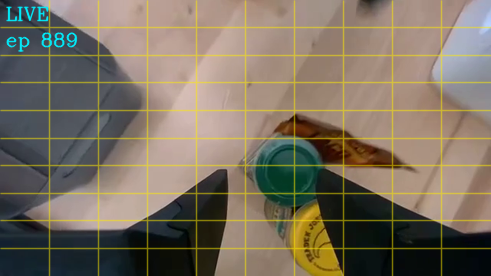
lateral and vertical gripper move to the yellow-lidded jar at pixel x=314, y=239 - 31 mm right, 53 mm down.
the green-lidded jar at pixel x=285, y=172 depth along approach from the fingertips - 41 mm.
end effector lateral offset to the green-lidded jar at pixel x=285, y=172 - 13 mm right.
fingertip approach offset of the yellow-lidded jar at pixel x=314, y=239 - 25 mm.
